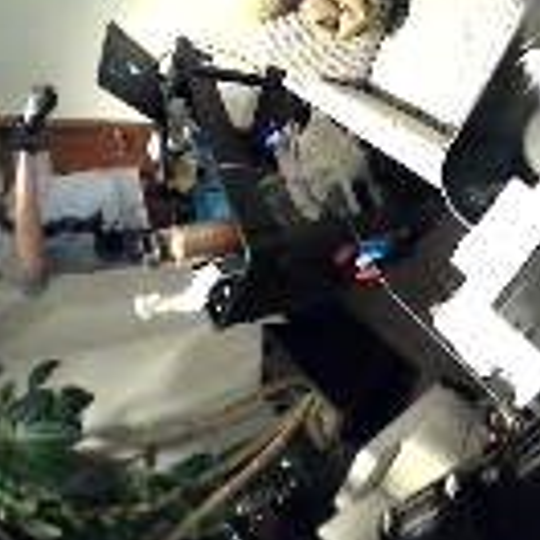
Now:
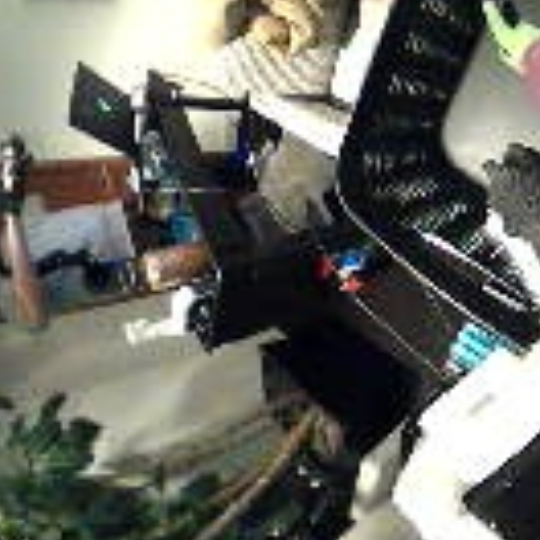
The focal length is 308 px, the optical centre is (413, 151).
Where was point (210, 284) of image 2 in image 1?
[236, 264]
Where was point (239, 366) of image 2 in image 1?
[239, 341]
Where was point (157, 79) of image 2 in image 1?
[188, 47]
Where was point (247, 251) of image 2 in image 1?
[279, 233]
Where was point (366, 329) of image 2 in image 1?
[369, 318]
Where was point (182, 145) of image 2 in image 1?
[212, 117]
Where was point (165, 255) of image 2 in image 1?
[192, 231]
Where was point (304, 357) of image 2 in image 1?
[306, 341]
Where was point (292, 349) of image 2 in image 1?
[295, 332]
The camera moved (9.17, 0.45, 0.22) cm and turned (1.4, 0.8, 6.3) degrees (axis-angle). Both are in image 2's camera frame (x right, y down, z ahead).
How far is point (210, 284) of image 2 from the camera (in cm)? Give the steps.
In image 1: (236, 264)
Lens distortion: too large to triangulate
Estimated depth: about 57.7 cm
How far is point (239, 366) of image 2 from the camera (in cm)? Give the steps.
In image 1: (239, 341)
Lens distortion: too large to triangulate
Estimated depth: about 164.5 cm
